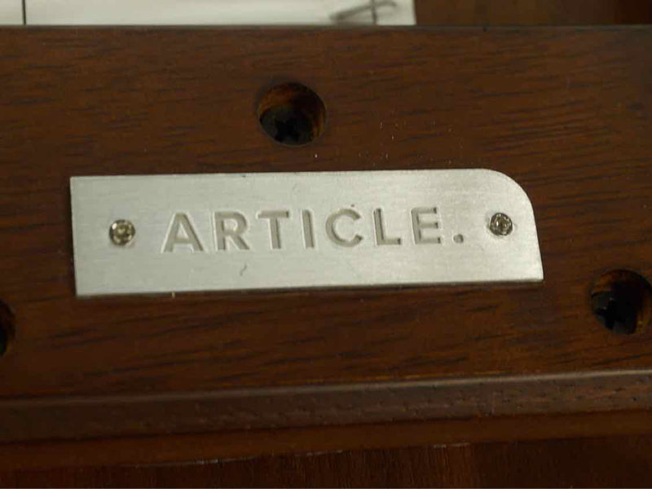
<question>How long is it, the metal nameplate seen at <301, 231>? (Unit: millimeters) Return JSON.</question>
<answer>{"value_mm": 57}</answer>
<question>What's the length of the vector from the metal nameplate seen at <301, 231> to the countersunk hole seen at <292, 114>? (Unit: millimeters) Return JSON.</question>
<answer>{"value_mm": 20}</answer>
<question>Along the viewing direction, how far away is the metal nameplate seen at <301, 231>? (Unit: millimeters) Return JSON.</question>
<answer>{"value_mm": 246}</answer>
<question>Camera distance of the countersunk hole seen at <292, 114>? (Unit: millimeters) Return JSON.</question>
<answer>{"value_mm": 259}</answer>
